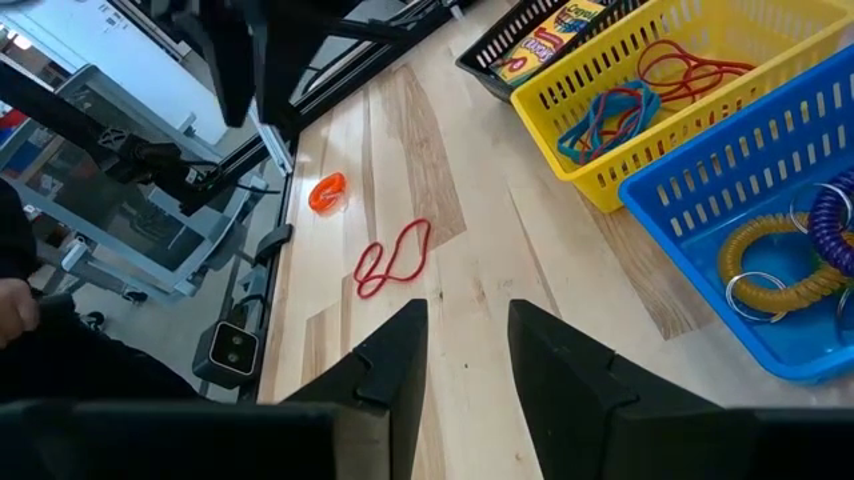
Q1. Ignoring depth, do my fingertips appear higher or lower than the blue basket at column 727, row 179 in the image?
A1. Lower.

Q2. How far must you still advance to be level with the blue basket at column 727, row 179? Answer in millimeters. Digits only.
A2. 123

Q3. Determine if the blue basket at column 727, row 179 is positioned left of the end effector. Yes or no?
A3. No.

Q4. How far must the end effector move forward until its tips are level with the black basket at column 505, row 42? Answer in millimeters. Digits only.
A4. 356

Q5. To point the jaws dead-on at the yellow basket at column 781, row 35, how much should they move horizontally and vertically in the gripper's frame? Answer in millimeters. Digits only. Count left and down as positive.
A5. -190, -80

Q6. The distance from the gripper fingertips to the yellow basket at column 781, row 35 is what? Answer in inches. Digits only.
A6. 10.7

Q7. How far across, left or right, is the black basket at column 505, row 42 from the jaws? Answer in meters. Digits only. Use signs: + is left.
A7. -0.060

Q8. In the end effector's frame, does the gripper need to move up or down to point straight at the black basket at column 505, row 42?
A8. up

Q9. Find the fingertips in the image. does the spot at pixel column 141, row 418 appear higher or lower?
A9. Lower.

